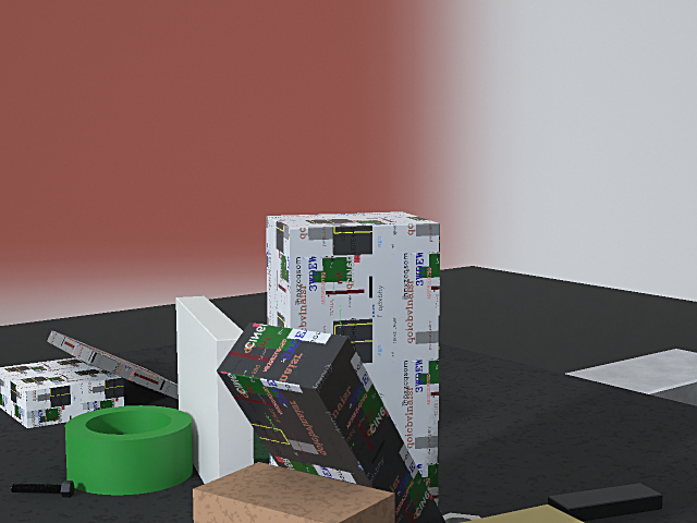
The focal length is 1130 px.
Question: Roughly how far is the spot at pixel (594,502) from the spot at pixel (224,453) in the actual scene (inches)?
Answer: roughly 11.8 inches

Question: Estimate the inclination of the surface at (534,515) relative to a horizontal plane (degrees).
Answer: roughly 0°

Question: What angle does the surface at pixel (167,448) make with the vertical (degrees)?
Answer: roughly 0°

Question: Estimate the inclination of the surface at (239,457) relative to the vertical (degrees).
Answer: roughly 0°

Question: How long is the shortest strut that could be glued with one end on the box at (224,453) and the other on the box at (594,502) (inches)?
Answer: roughly 9.5 inches

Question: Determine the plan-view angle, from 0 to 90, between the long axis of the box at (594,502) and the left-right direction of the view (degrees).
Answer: roughly 21°

